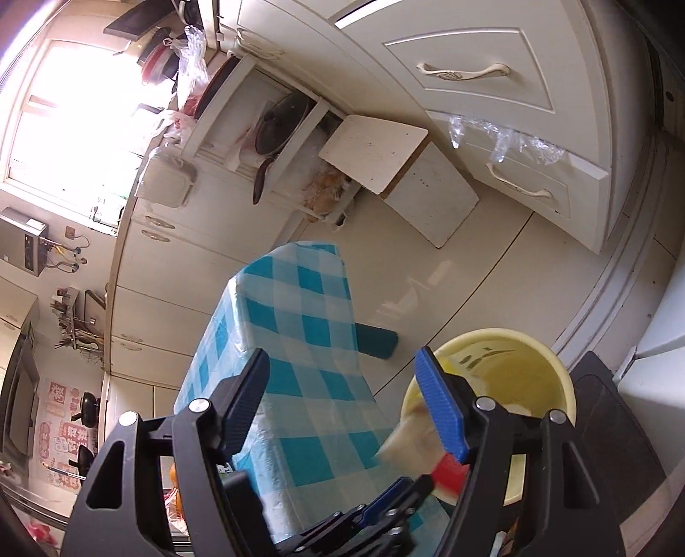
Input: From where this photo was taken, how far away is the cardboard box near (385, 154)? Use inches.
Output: Roughly 19.0 inches from the viewpoint.
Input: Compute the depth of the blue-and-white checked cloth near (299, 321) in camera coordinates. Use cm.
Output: Depth: 44.5 centimeters.
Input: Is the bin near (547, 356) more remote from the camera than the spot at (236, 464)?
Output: No
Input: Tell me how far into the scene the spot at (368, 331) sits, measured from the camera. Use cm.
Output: It's 60.0 centimeters away.
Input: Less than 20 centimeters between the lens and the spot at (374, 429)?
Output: No
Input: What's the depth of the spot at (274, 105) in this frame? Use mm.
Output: Looks like 716 millimeters.
